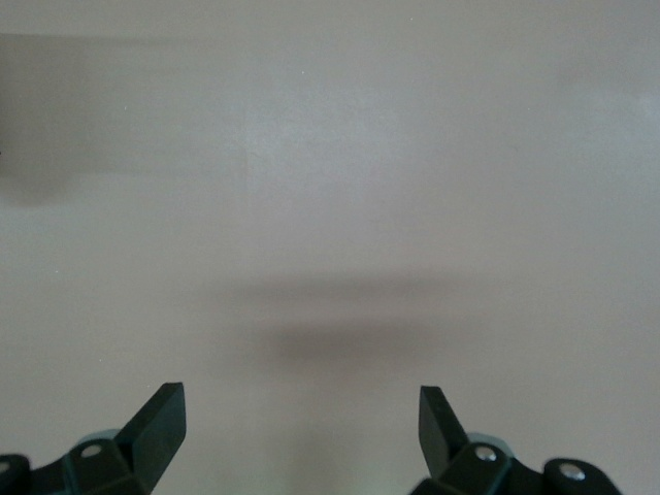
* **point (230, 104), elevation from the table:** 0.000 m.
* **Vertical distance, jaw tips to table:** 0.406 m.
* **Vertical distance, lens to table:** 0.562 m.
